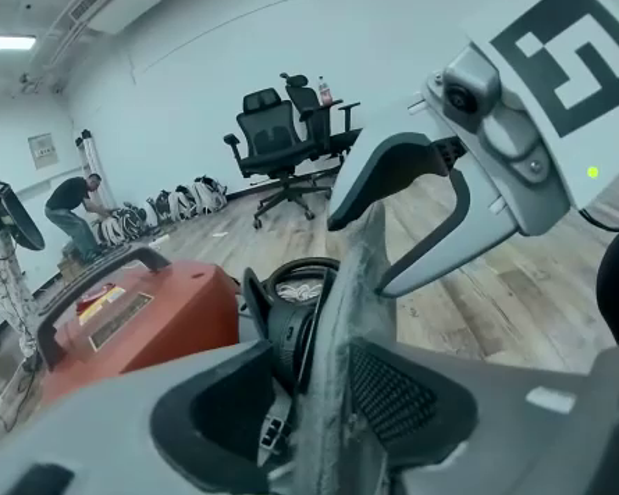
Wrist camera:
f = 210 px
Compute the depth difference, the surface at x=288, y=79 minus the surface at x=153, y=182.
Something like -0.9 m.

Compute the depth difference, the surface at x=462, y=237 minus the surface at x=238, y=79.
Something like -1.9 m.

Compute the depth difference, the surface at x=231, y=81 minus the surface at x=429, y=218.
Something like 1.0 m.

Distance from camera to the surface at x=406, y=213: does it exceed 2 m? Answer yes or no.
no

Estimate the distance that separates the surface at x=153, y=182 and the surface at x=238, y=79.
Best guess: 2.0 m.

